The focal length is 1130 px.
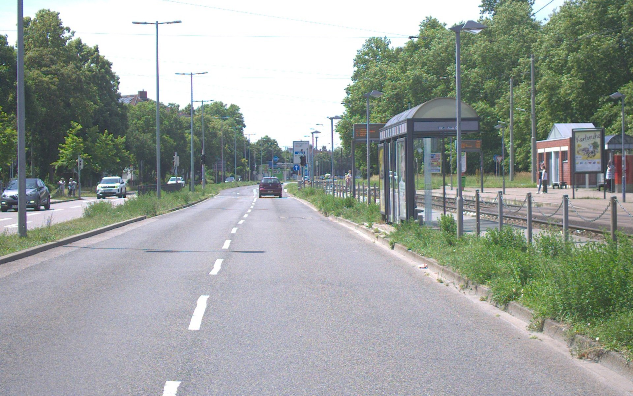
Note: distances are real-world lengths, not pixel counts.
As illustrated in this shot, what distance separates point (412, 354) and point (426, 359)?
324mm

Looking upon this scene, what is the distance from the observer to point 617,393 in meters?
7.97

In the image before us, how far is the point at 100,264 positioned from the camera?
18.4m

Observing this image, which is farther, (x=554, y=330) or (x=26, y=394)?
(x=554, y=330)

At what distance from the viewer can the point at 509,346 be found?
32.9ft

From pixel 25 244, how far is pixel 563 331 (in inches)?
524

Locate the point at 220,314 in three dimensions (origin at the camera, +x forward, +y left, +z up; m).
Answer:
(12.31, 1.03, -1.31)

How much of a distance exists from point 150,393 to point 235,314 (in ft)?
14.2

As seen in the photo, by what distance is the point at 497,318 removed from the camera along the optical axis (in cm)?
1198

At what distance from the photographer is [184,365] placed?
8.94 meters

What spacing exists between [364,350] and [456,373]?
46.9 inches

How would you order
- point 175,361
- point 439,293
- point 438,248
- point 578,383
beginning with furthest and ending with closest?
1. point 438,248
2. point 439,293
3. point 175,361
4. point 578,383

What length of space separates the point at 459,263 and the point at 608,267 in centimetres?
688

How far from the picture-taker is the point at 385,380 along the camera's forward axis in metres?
8.48

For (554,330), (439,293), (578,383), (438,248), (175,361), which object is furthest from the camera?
(438,248)

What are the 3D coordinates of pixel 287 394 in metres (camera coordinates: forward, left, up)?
(7.84, 0.19, -1.38)

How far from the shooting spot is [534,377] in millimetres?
8655

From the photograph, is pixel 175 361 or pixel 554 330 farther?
pixel 554 330

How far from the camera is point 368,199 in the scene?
141 feet

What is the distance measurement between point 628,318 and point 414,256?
1127 cm

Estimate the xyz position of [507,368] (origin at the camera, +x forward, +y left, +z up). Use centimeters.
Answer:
(901, -154, -138)

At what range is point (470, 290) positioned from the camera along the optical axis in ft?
47.9

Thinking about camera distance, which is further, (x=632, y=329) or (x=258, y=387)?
(x=632, y=329)
